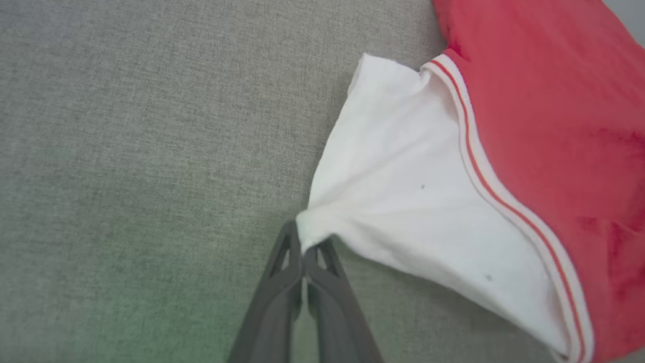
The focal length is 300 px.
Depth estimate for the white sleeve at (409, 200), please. 14.7cm
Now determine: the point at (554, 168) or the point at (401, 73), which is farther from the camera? The point at (554, 168)
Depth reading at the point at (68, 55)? 12.6cm
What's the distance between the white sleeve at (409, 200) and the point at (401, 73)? 7.1cm
